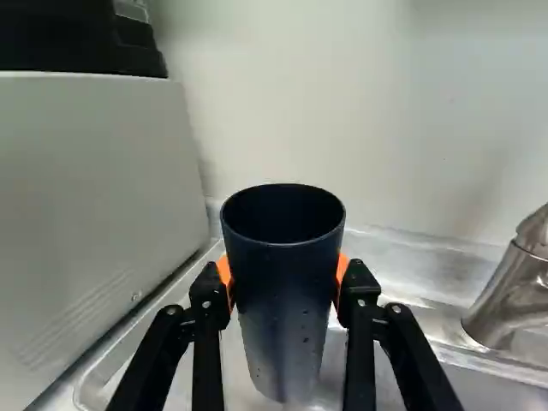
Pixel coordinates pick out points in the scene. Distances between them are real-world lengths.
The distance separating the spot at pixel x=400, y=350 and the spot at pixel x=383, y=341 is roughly 1.0 centimeters.
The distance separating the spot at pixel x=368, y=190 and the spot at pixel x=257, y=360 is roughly 30.5 centimeters.
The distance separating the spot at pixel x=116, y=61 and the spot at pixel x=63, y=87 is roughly 7.7 centimeters.
